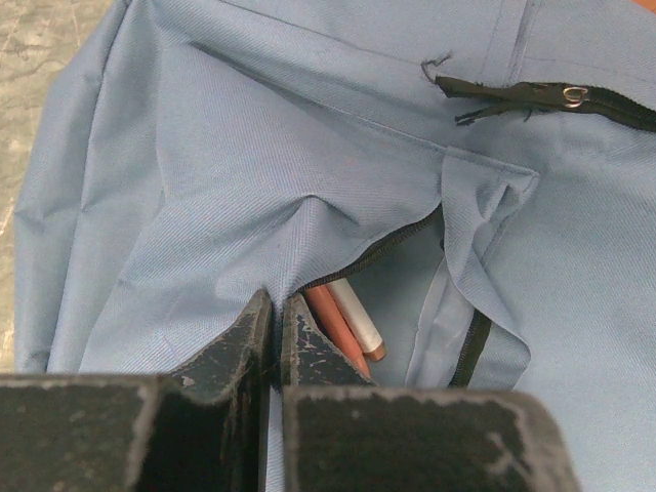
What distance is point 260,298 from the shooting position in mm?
133

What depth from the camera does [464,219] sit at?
18.9cm

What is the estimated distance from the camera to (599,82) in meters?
0.205

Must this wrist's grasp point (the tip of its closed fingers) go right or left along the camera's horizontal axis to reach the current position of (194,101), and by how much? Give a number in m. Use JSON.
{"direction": "left", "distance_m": 0.043}

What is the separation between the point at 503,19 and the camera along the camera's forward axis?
205mm

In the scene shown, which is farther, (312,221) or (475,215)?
(475,215)

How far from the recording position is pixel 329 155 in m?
0.177

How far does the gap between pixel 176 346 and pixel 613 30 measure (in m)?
0.230

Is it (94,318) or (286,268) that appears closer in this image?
(286,268)

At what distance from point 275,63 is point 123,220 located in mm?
117

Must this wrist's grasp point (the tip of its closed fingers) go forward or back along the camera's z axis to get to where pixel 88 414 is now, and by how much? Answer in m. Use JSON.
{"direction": "back", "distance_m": 0.117}

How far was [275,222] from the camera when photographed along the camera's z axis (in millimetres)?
159

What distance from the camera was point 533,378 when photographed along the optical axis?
232 millimetres

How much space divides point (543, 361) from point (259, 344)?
0.188m

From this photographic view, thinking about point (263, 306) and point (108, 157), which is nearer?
point (263, 306)

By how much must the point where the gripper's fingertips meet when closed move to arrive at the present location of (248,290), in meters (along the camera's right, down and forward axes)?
(-0.011, -0.003, 0.000)

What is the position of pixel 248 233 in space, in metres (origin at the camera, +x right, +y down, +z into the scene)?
(-0.030, -0.005, 0.163)

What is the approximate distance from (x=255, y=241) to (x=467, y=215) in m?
0.090

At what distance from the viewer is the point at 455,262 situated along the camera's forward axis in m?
0.191

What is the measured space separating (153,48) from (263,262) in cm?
14.8

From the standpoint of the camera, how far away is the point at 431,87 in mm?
203

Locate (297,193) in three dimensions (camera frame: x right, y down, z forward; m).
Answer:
(-0.011, -0.019, 0.158)

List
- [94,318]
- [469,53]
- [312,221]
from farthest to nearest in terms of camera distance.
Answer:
[94,318] > [469,53] > [312,221]

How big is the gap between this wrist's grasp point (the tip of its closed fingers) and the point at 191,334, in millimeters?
40

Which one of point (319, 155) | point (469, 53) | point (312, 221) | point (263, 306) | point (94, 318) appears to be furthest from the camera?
point (94, 318)

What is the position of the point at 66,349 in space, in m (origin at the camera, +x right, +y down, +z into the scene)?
(-0.142, 0.056, 0.229)

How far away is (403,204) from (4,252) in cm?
29.7
